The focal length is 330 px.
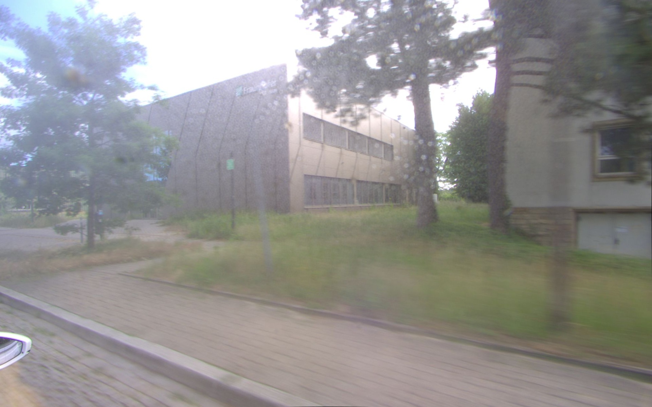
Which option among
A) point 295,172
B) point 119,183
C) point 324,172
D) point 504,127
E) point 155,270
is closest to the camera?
point 155,270

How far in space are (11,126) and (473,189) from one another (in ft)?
148

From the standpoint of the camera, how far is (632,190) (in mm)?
12507

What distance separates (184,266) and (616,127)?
1591 cm

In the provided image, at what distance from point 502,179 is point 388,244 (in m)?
5.97

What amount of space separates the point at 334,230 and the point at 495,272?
951 centimetres

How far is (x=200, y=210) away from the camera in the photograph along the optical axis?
22469mm

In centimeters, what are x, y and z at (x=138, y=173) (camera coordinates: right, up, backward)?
(-514, 96, -910)

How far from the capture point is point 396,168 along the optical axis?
36.9 meters

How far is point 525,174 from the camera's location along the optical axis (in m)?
14.3

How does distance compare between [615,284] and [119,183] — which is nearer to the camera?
[615,284]

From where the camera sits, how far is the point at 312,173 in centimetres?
2344

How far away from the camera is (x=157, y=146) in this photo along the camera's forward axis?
1029cm

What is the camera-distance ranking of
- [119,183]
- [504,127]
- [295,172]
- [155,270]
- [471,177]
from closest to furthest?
[155,270] → [119,183] → [504,127] → [295,172] → [471,177]

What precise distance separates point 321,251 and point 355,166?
22298 mm

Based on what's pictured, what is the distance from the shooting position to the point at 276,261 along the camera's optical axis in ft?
18.8

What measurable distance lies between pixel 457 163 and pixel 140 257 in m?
48.8

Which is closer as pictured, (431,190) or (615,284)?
(615,284)

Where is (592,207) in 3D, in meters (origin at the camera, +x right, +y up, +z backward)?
(10.50, 0.08, -13.14)

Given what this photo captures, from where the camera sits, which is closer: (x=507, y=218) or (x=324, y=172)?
(x=507, y=218)

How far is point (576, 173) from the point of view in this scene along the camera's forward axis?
13391 mm

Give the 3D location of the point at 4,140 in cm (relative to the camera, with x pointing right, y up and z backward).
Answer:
(-858, 177, -888)

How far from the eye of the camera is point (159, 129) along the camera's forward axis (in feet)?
32.4
